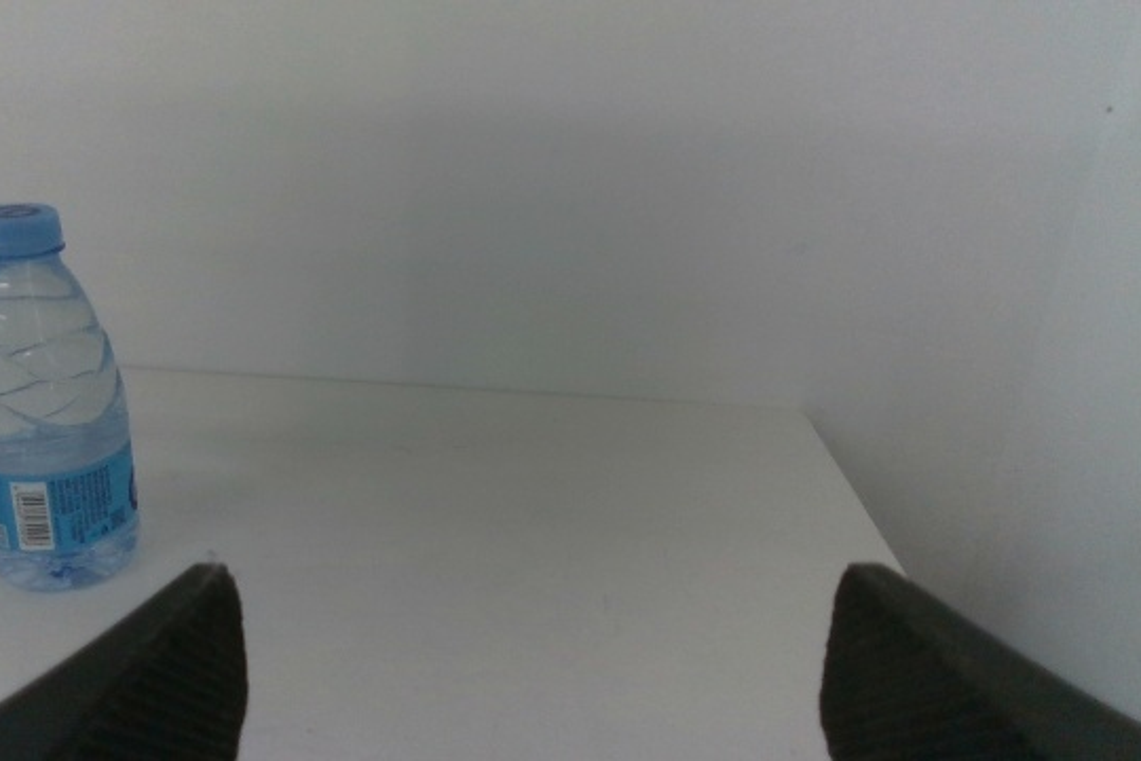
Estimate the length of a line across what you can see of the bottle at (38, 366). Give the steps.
Real size ~ 16.6 cm
Edge pixels: (20, 205), (63, 587)
Size in pixels = sqrt((63 - 20)**2 + (587 - 205)**2) = 384 px
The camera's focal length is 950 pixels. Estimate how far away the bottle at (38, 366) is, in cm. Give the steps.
Depth = focal length * real size / size in pixels = 950 * 16.6 / 384 = 41.1 cm
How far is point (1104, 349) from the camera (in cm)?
55.3
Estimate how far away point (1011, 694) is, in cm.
8.4
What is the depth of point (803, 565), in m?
0.485
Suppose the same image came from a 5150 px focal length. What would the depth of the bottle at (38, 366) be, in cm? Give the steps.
Depth = focal length * real size / size in pixels = 5150 * 16.6 / 384 = 222.6 cm
